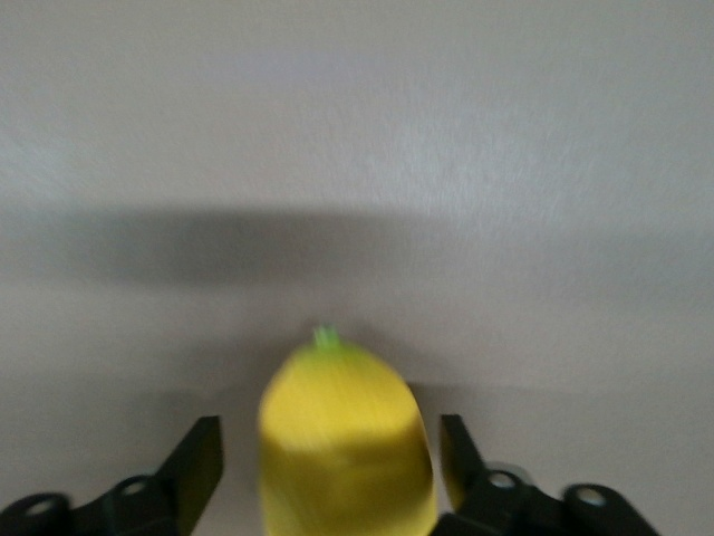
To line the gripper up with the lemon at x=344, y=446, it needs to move 0.006 m right.
